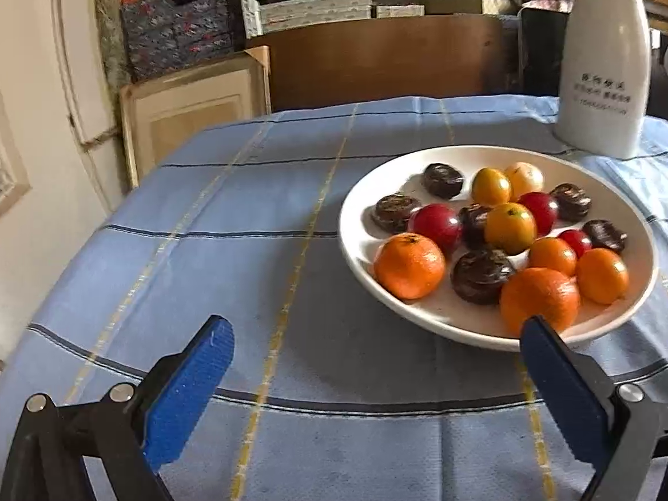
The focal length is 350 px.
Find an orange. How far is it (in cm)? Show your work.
Pixel: (410, 264)
Edge pixels: (383, 244), (436, 287)
Span in the image = √((436 - 383)² + (287 - 244)²) = 68 px
True span ≈ 4.2 cm
Distance = focal length · true span / span in the image = 350 · 4.2 / 68 = 21.6 cm
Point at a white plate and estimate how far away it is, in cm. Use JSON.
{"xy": [404, 174], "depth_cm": 34.2}
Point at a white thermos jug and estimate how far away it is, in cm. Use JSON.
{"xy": [604, 78], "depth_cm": 36.1}
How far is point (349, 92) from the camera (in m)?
1.155
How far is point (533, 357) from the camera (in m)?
0.099
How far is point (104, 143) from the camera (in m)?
1.074
